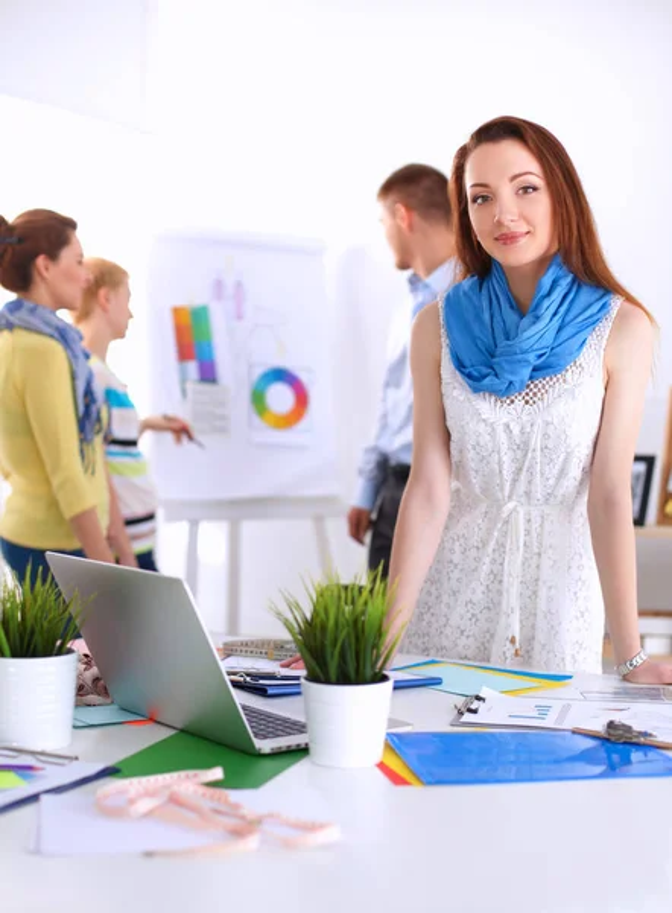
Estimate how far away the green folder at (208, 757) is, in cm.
103.0
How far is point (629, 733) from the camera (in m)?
1.128
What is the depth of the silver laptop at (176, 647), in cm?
110.3
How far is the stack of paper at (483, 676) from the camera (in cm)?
146.0
